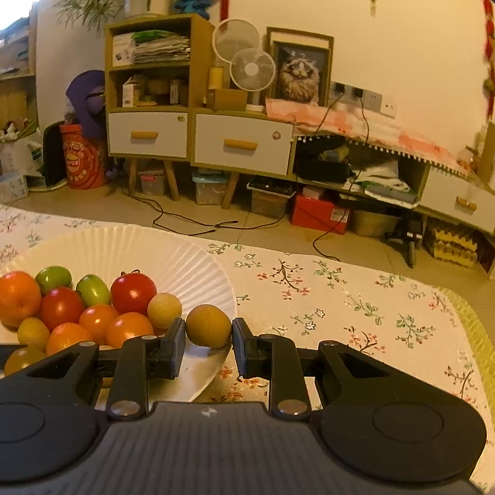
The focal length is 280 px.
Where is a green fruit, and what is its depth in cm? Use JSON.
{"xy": [52, 277], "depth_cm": 20.9}
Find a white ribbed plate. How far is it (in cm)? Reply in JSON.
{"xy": [179, 267], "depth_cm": 24.2}
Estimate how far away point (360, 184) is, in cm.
90.3
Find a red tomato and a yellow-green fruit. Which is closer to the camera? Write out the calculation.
Red tomato: at (63, 305), depth ≈ 18.6 cm
Yellow-green fruit: at (209, 325), depth ≈ 13.7 cm
Compare the depths: 13.7 < 18.6
Closer to the camera: yellow-green fruit
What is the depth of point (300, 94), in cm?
101.3
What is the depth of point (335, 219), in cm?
101.7
